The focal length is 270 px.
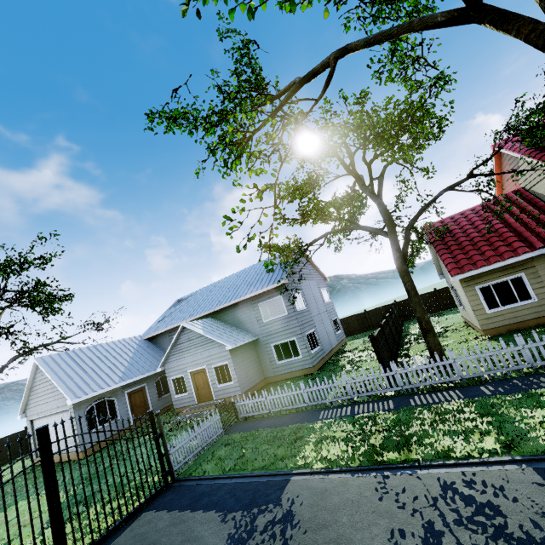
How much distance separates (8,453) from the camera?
6.60m

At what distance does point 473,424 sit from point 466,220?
12.7 metres

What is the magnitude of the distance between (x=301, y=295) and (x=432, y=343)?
10.3 m

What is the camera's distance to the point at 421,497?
213 inches

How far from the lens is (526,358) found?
8.75 m

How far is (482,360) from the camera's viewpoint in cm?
926

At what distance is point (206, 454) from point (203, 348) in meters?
7.76

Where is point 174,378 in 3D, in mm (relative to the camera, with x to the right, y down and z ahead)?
(-6910, 7514, 19312)

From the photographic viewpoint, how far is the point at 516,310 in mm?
12898

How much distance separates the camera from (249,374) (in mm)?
18109

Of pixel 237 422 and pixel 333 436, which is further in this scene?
pixel 237 422

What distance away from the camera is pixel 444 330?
694 inches

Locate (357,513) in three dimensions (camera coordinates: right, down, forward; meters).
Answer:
(1.72, 4.91, 5.55)

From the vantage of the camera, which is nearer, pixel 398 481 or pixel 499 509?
pixel 499 509

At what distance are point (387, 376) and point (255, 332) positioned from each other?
35.7 feet

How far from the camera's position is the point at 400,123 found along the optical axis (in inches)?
433

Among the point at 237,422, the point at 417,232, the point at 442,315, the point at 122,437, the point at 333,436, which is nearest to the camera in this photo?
the point at 333,436

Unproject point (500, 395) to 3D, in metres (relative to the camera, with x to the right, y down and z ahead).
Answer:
(6.64, 3.58, 7.94)

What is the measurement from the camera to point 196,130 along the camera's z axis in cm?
1420

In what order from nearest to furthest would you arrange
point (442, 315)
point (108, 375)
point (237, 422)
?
point (237, 422) → point (108, 375) → point (442, 315)

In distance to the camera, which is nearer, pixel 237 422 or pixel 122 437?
pixel 237 422

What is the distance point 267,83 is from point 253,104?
2.08 meters

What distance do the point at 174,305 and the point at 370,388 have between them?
888 inches
